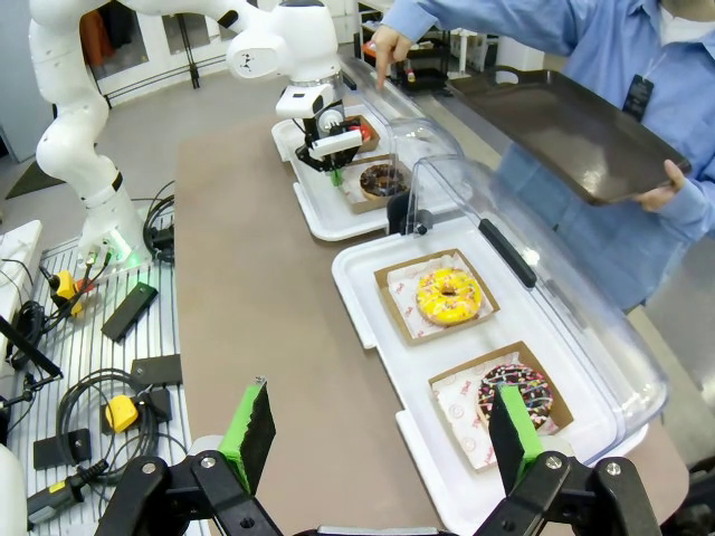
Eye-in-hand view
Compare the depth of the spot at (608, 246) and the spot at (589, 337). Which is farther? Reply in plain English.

Probably the spot at (608, 246).

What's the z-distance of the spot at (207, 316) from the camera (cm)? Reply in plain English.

Around 59.6 centimetres.

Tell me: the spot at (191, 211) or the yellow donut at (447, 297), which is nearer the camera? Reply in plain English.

Pretty sure it's the yellow donut at (447, 297).

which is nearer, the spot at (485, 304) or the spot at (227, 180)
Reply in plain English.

I'd say the spot at (485, 304).

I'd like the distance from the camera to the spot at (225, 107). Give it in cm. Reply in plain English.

It's 306.4 centimetres away.

